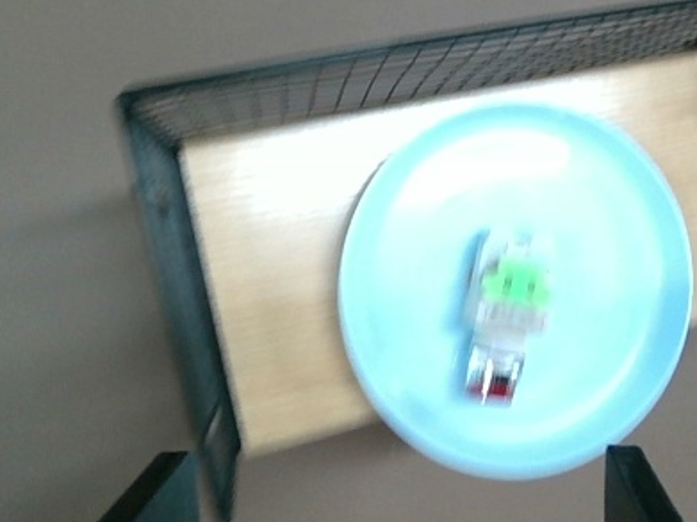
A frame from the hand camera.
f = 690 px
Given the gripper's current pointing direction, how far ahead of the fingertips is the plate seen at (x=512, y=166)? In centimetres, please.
Roughly 20.3 centimetres
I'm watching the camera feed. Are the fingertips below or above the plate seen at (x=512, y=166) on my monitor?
Below
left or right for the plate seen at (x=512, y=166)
Right
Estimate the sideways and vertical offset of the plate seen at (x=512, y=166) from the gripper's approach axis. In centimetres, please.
Right: 4.3 centimetres, up: 6.2 centimetres
